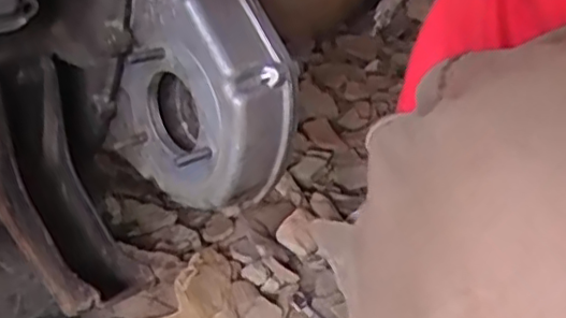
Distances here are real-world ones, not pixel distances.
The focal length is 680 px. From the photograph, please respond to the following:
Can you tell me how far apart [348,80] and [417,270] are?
0.954 m

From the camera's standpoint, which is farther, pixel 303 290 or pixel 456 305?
pixel 303 290

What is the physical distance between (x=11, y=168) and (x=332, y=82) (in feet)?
2.090

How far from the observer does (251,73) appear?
1.574 feet

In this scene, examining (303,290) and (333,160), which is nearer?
(303,290)

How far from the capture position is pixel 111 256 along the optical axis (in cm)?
55.2

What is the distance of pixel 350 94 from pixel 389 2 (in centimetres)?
22.0

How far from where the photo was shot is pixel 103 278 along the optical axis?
0.558m

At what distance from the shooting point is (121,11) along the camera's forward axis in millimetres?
532

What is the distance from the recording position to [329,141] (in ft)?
3.146

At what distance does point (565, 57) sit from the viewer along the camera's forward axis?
0.538 feet

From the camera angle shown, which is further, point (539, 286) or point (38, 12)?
point (38, 12)

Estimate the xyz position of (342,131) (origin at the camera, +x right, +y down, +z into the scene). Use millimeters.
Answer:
(86, -40, 990)

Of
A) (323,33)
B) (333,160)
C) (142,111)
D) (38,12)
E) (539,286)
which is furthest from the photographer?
(323,33)

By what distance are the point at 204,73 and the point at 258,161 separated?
76mm

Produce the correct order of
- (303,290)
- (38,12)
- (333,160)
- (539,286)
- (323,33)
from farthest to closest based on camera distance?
(323,33) → (333,160) → (303,290) → (38,12) → (539,286)

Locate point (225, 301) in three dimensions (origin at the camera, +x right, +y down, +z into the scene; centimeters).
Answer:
(-5.9, 14.4, 69.0)

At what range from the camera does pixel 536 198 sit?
5.73 inches

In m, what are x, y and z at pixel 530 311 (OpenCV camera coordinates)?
(0.052, 0.032, 0.145)

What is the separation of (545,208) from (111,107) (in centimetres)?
48.1

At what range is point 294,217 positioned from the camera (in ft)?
2.598

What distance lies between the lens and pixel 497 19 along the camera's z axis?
0.285 meters
